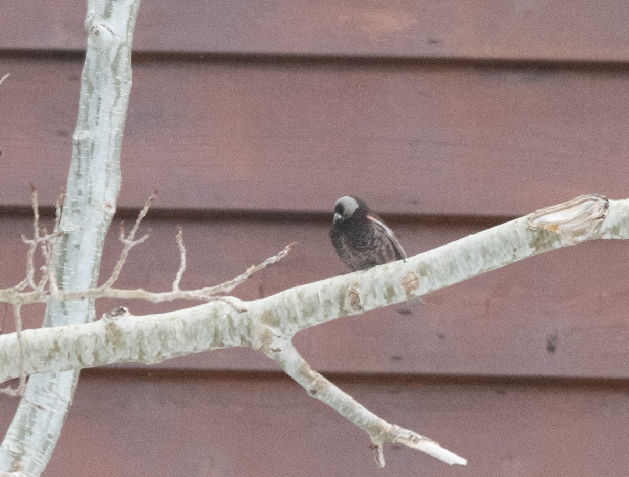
In this image, the depth of the bird located at column 362, row 235 is roughly 122.3 centimeters.
From where the picture was taken, the spot at column 411, row 267 is about 81.1 centimeters away.
The image puts the spot at column 327, row 182 at a depth of 108.0 centimeters.
The estimated depth of the spot at column 109, row 165 from the camera is 88.6 centimeters.
The real-world distance between the spot at column 411, row 267 and the bird located at column 362, row 235 is approximately 41.3 centimeters.
Looking through the camera, the spot at column 607, row 262 is about 106.2 centimeters away.
Measured in 3D, the distance from the spot at column 327, row 182 to the spot at column 607, row 262 is 28.1 centimeters.
